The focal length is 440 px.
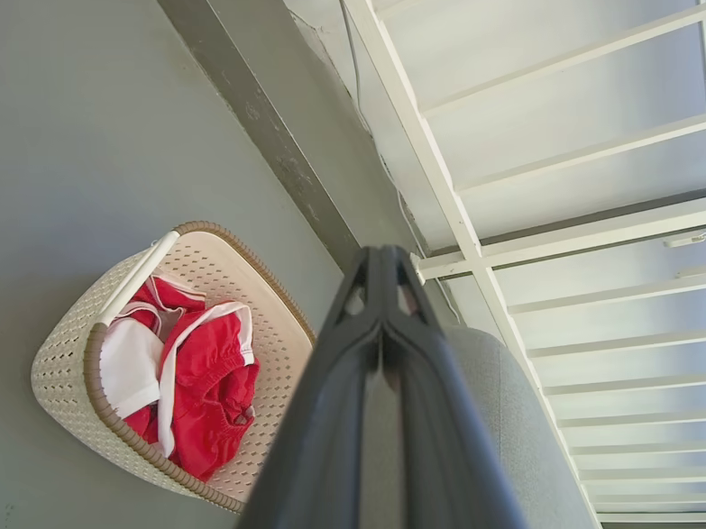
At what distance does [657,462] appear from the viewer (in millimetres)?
1391

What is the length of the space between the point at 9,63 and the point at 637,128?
1.142m

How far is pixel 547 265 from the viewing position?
4.070ft

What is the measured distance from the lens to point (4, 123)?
440 mm

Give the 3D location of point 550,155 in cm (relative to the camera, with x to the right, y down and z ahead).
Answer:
(49.5, -27.5, 107.1)

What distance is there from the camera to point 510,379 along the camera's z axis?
715 mm

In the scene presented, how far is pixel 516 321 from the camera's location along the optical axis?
1.235 m

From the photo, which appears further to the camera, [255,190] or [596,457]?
[596,457]

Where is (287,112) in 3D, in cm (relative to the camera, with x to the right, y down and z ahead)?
(-11.7, -27.3, 76.7)

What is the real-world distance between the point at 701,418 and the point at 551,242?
0.757m

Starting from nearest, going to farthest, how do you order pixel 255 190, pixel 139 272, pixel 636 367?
pixel 139 272
pixel 255 190
pixel 636 367

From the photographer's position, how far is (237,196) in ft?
2.385

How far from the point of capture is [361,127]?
3.452 feet

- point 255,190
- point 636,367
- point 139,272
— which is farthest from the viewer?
point 636,367

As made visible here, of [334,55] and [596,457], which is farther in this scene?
[596,457]

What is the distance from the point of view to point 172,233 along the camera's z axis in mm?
422

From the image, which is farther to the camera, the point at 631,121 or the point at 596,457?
the point at 596,457

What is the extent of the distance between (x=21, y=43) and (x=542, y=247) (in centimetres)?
97.2

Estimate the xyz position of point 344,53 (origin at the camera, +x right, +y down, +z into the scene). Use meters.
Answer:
(-0.019, -0.483, 0.969)

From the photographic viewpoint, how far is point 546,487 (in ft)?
2.223

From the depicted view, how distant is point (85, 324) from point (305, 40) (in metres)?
0.755

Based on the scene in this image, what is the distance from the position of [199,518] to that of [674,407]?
1330 millimetres

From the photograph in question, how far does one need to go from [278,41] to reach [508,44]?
1.678ft
